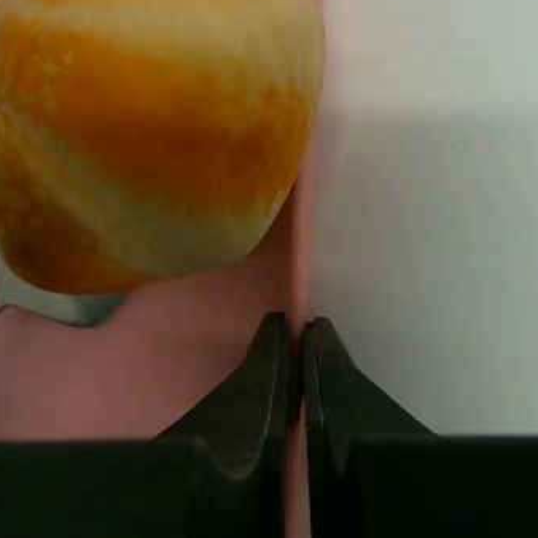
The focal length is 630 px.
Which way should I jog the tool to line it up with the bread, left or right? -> I'd say left.
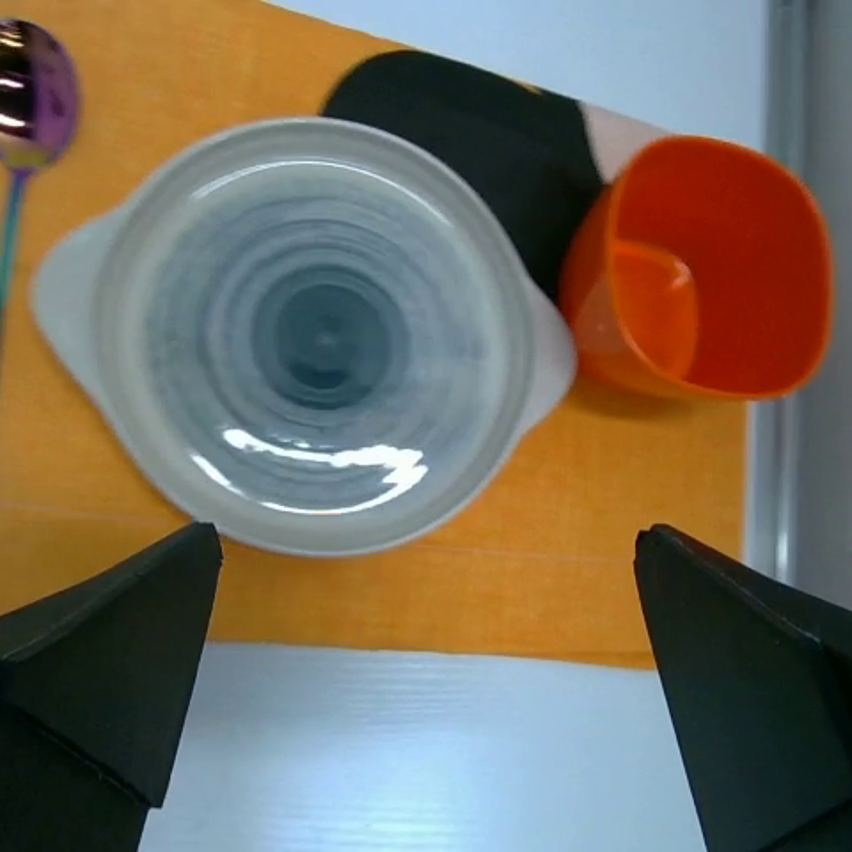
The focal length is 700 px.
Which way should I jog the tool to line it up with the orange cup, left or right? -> I'd say right.
